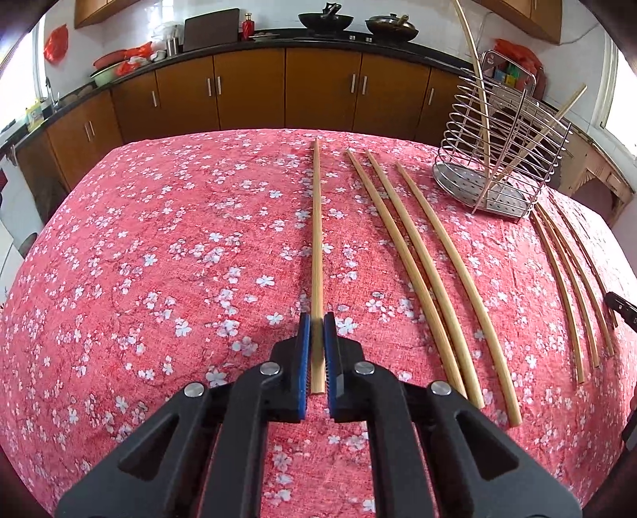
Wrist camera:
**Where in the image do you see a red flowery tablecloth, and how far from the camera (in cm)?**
(x=159, y=279), 14 cm

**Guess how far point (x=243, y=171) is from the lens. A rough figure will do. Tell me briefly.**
23 cm from the camera.

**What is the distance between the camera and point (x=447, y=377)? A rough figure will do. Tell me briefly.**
I'd estimate 11 cm.

